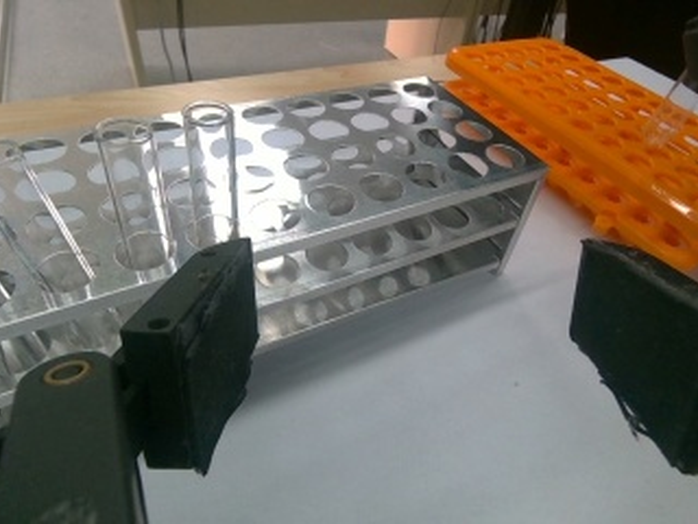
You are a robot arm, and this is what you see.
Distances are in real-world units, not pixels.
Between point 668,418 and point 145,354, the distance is 8.0 cm.
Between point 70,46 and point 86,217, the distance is 225.0 cm.
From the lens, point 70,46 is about 196.4 cm away.
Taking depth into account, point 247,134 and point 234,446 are 13.3 cm apart.
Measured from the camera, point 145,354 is 6.7 cm away.
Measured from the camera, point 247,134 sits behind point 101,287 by 6.7 cm.
